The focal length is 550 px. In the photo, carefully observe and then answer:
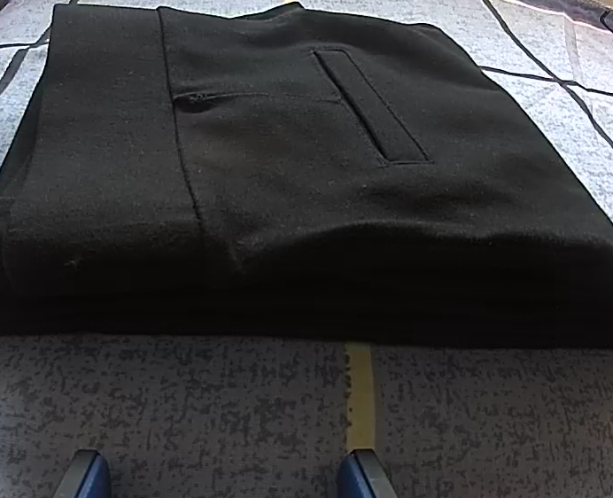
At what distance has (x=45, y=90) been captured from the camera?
0.183 metres

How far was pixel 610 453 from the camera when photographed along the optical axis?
131mm

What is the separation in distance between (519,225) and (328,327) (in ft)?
0.195

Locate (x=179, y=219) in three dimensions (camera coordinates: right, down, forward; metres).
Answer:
(-0.031, -0.007, 0.130)

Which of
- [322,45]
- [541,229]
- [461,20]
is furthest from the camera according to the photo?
[461,20]

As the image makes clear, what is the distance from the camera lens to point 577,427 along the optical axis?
0.446 feet

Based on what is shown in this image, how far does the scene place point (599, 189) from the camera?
234mm

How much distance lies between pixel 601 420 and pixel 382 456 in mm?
71

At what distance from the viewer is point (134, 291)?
0.129 meters

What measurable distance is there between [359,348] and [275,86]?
10.8cm

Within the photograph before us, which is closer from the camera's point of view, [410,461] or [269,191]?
[410,461]

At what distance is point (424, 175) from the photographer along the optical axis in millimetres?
164

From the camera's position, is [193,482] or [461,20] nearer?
[193,482]

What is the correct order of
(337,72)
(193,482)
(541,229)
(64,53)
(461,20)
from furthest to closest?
(461,20) > (337,72) > (64,53) > (541,229) > (193,482)

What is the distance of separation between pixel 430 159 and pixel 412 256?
0.182ft

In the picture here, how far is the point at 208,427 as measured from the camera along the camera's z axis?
12.3 centimetres

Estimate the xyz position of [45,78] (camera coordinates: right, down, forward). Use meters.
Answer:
(-0.098, -0.069, 0.187)

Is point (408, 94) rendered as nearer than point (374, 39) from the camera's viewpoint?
Yes

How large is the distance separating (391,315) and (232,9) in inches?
11.27

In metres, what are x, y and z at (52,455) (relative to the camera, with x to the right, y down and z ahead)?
(-0.059, 0.048, 0.111)

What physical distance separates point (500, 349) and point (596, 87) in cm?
27.6

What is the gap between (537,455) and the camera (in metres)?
0.128

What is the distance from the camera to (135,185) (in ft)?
0.466
